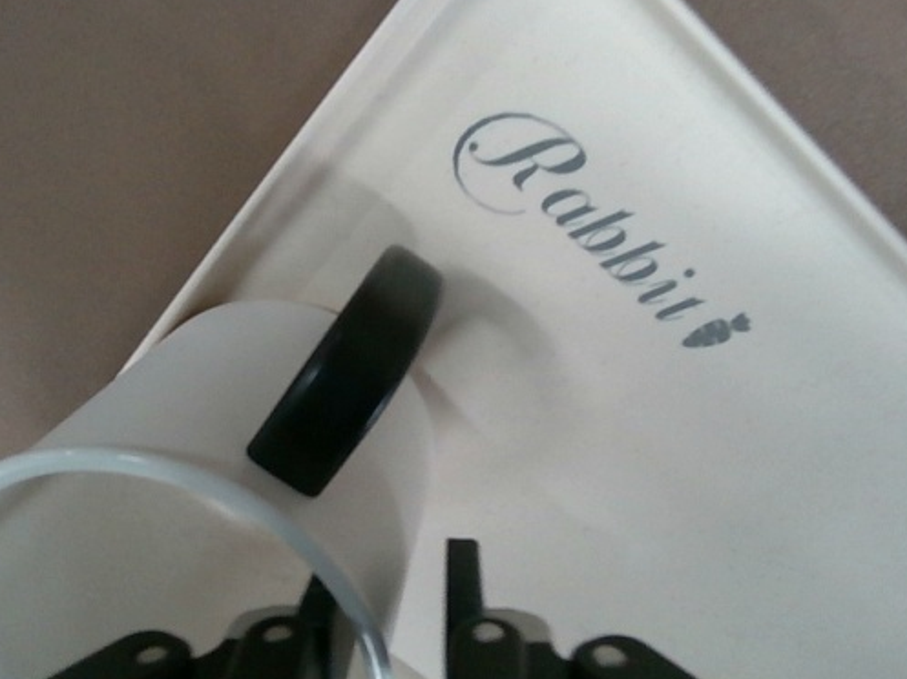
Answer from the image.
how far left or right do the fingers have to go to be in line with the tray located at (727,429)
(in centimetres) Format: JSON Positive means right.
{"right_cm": 8.7}
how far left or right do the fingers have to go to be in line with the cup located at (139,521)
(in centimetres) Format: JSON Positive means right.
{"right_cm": -6.6}
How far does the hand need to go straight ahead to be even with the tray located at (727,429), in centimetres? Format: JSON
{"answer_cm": 3.0}
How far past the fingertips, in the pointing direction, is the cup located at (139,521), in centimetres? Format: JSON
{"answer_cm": 1.4}
